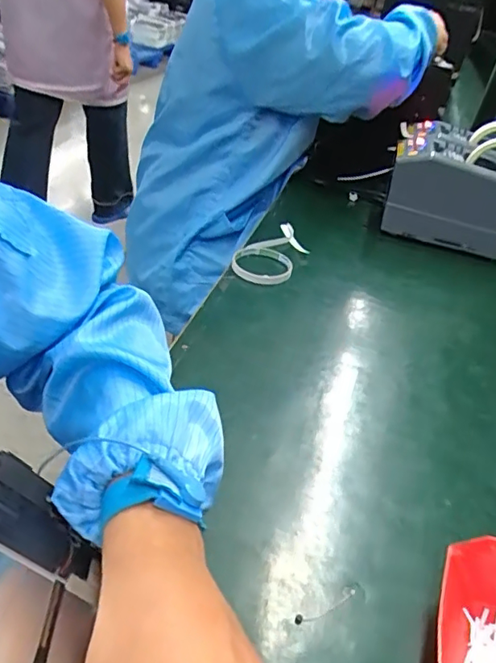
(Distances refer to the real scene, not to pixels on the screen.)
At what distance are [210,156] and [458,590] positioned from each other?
0.878m

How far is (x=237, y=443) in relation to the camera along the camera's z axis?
462mm

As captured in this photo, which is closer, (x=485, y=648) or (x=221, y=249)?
(x=485, y=648)

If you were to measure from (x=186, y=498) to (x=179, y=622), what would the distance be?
60 millimetres

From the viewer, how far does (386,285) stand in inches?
27.33

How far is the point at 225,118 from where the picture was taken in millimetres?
1031

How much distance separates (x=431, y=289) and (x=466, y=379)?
0.183 m

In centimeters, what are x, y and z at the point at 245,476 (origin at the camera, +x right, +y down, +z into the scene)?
(-0.2, 12.0, 43.7)

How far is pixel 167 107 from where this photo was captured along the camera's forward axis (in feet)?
3.484

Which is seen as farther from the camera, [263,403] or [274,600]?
[263,403]

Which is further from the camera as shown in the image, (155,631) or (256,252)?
(256,252)

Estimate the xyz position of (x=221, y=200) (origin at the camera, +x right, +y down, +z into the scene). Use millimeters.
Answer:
(-51, -255, 1021)

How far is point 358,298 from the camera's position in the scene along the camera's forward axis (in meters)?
0.668

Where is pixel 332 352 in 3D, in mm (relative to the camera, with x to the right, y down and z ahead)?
(92, 23, 575)

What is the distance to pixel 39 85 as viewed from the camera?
214.0cm

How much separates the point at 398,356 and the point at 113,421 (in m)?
0.382

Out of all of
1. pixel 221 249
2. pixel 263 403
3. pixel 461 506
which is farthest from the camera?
pixel 221 249

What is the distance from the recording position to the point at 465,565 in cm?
35.5

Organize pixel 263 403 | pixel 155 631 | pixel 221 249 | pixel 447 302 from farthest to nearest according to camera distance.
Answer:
pixel 221 249 → pixel 447 302 → pixel 263 403 → pixel 155 631

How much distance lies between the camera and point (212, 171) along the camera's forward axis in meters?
1.034

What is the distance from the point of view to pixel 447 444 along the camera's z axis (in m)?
0.495

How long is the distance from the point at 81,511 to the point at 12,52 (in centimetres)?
235.7

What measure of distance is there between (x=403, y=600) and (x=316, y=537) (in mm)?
72
